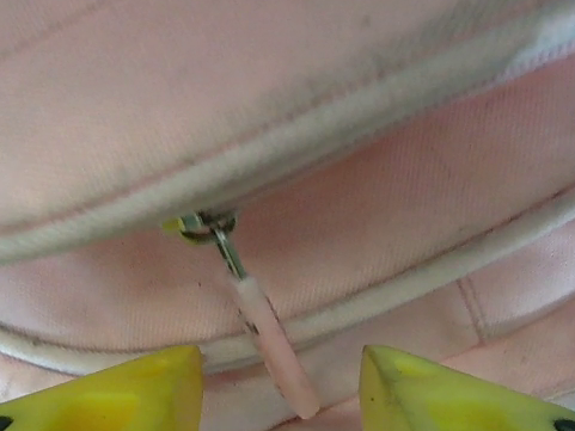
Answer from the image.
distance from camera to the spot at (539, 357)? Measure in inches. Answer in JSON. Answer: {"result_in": 4.6}
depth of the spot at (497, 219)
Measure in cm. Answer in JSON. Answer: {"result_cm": 9.9}
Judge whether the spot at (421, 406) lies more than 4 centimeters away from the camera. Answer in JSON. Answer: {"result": true}
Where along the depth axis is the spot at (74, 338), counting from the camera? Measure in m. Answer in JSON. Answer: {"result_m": 0.103}
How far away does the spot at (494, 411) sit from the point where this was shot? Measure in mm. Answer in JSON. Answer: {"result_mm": 71}
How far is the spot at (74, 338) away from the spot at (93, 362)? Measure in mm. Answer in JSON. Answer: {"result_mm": 7}
